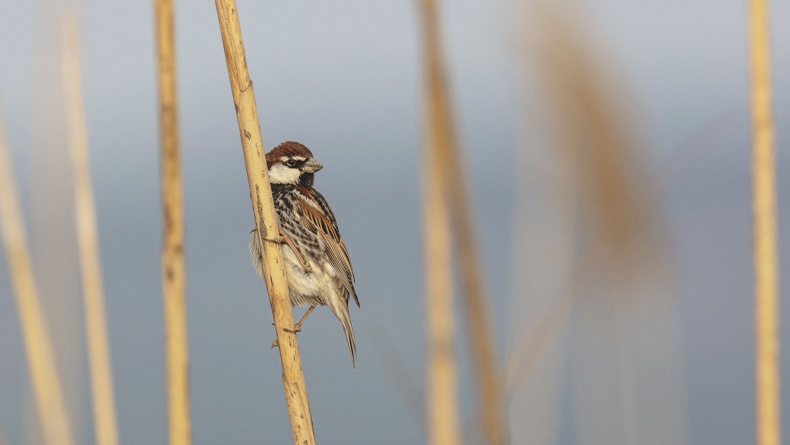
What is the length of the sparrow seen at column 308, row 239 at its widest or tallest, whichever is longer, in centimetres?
approximately 13.5cm
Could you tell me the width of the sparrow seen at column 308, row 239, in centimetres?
approximately 5.2cm
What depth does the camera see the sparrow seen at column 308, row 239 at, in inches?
approximately 21.4in
